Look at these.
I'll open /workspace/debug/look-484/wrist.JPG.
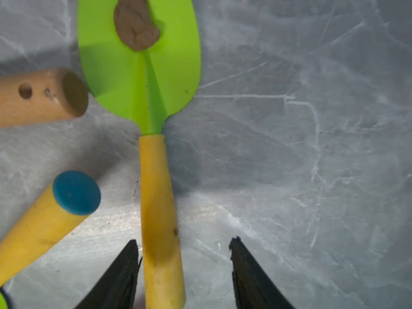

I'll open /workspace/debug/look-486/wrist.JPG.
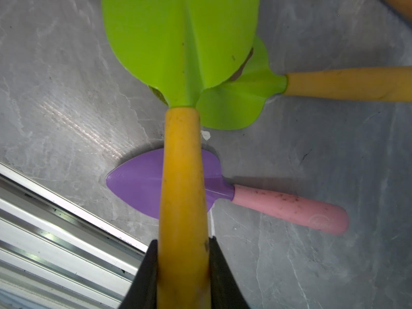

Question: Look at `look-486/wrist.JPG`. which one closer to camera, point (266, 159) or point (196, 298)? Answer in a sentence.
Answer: It's point (196, 298).

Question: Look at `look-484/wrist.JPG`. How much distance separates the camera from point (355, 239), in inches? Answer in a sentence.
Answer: The camera is 7.2 in from point (355, 239).

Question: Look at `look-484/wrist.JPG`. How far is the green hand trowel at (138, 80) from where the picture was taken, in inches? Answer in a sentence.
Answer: I'd estimate 4.1 in.

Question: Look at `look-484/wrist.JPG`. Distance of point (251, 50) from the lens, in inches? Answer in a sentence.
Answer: That's 4.9 in.

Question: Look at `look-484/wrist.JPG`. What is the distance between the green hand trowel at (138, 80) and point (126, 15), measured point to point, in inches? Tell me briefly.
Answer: Estimated: 1.2 in.

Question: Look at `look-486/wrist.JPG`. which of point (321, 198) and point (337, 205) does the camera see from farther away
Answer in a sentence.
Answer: My answer is point (321, 198).

